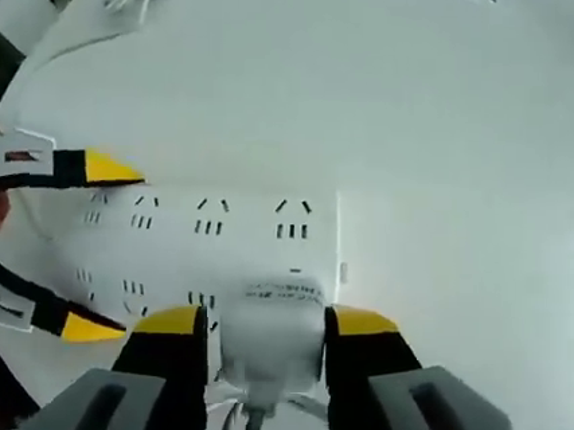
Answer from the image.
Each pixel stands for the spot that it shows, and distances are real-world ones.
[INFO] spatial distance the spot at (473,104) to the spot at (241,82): 18.6 centimeters
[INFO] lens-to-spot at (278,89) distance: 19.5 centimeters
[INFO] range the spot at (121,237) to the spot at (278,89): 15.0 centimeters
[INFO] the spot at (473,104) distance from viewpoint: 17.6 centimeters
